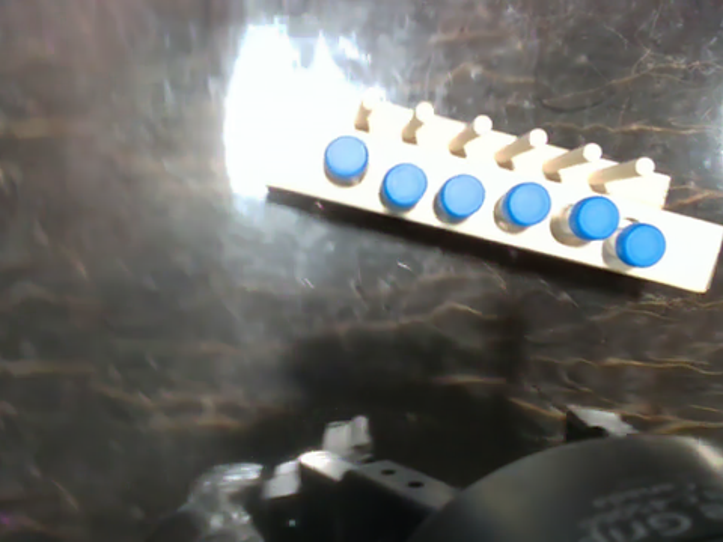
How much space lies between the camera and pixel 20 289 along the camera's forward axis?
40.6 centimetres

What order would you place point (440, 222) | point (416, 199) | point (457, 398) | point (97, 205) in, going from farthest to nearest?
point (457, 398)
point (97, 205)
point (440, 222)
point (416, 199)

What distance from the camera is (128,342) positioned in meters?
0.41

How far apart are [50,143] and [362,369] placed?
0.757ft

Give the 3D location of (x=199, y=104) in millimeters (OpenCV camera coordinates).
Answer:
(-97, -99, 406)

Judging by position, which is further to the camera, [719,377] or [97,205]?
[719,377]

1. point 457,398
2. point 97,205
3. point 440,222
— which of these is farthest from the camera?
point 457,398

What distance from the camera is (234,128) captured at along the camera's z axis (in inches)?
16.10

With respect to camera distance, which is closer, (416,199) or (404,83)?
(416,199)

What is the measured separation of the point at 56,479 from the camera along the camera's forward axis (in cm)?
41.7

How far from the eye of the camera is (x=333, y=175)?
309mm

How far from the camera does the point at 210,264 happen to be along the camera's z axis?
41.4 cm

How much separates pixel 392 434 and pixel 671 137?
0.25 m

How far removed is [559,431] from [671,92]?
22.2cm

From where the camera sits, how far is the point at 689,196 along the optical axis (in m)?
0.43

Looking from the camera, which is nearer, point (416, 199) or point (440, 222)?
point (416, 199)

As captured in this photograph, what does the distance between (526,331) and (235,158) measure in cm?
21.0

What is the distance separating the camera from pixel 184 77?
0.40 meters

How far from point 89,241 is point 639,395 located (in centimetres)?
35.6

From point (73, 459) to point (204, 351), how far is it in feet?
0.34

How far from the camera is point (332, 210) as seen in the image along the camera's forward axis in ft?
1.37

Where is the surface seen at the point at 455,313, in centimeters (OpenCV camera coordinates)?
(5.9, 2.7, 42.9)

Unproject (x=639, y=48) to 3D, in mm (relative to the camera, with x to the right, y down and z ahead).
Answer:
(170, -136, 424)
